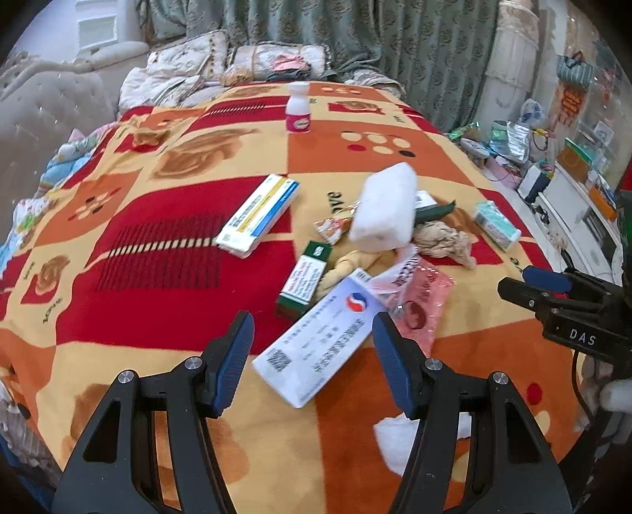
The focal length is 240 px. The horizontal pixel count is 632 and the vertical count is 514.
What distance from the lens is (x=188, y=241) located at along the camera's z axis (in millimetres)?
247

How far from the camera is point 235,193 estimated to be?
0.303 m

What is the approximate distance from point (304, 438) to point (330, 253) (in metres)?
0.158

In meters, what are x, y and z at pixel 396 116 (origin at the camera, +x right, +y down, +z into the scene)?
(0.240, -0.408, 0.586)

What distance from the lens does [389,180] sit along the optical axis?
222 mm

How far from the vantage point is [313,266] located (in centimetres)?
21.1

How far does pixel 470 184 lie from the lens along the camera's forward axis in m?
0.374

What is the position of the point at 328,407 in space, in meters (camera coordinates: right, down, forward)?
(0.011, 0.109, 0.154)

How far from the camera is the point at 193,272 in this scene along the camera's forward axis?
221 millimetres

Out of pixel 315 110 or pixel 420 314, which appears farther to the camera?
pixel 315 110

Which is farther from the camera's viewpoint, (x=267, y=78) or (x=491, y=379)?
(x=267, y=78)

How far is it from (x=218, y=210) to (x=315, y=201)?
122mm

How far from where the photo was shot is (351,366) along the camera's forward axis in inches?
6.92

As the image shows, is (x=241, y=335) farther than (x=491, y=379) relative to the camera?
Yes

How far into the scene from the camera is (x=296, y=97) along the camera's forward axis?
387mm

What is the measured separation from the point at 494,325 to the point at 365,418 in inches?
6.60

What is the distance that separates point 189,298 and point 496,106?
257.2cm
